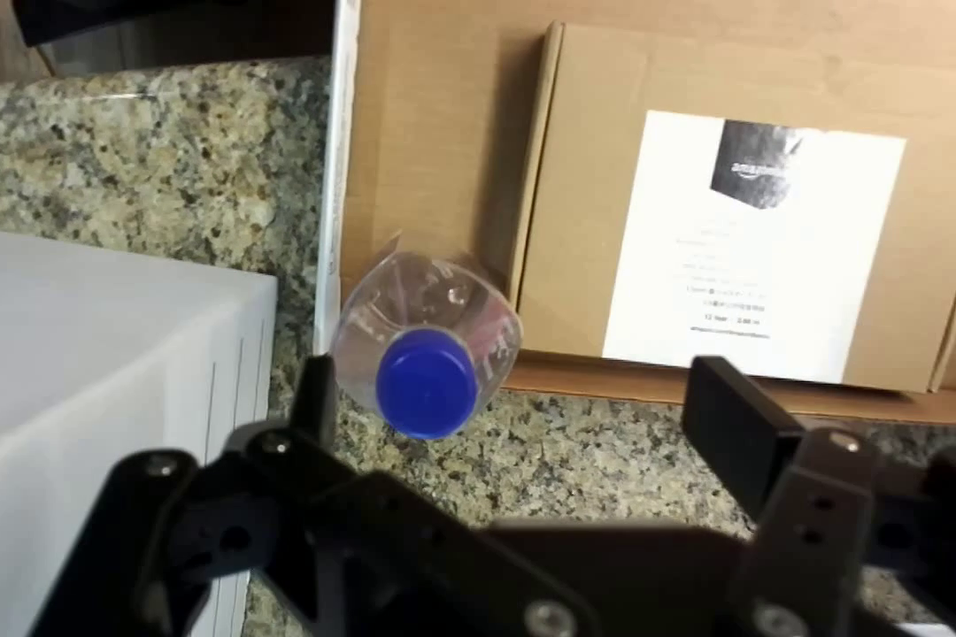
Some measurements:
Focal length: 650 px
- Between the flat carton and the bottle, which is further from where the shot was taken? Answer in JSON.
- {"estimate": "flat carton"}
- Determine the physical width of the bottle. Measure in cm. Answer in JSON.
- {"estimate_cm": 6}
